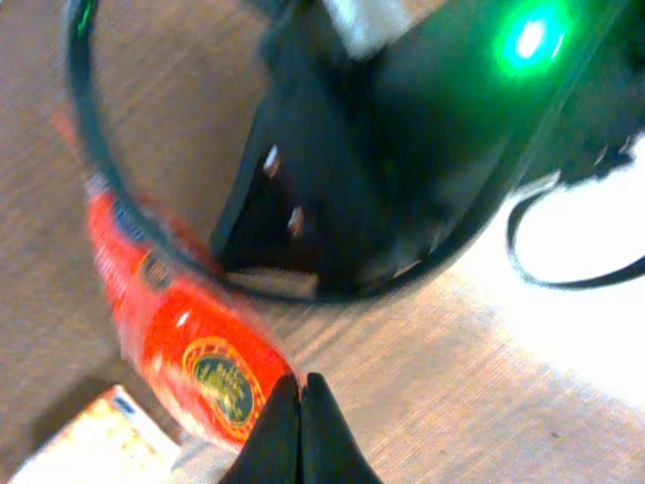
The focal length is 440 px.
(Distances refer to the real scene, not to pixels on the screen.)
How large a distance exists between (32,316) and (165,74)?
160mm

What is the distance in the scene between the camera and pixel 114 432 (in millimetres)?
224

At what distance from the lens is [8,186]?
242 mm

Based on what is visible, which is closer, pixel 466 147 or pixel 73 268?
pixel 466 147

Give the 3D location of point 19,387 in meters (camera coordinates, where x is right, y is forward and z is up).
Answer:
(-0.179, 0.247, -0.086)

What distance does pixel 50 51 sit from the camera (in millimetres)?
241

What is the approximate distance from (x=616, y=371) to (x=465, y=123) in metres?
0.234

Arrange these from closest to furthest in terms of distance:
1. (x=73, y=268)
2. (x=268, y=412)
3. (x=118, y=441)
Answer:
(x=268, y=412) < (x=118, y=441) < (x=73, y=268)

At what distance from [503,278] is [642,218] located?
88mm

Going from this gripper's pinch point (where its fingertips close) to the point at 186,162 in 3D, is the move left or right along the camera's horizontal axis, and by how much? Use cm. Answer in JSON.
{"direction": "left", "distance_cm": 7.3}

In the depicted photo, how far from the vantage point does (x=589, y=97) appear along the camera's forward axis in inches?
3.76

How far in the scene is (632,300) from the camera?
25.9 centimetres

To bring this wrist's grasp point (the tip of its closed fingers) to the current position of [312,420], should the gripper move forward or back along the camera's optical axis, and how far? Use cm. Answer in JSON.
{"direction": "back", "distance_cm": 2.4}

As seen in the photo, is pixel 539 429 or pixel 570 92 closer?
pixel 570 92

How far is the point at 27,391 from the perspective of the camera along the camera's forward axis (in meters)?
0.247

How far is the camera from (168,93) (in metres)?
0.244

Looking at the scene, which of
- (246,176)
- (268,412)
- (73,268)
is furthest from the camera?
(73,268)

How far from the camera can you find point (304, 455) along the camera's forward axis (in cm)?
6.5

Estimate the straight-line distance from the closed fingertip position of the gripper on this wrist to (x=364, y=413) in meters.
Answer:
0.176

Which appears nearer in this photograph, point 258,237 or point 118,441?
point 258,237

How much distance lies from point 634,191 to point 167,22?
0.284 m

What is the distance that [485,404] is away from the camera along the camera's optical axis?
0.846 ft

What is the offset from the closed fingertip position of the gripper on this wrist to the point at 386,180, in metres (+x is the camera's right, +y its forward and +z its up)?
(0.020, 0.011, 0.049)

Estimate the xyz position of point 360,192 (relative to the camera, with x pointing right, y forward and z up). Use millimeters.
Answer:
(9, 102, 11)

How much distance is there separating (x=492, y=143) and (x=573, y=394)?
221 millimetres

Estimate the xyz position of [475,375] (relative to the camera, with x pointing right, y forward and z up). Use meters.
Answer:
(0.089, 0.257, -0.078)

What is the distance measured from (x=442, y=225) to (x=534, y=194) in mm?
163
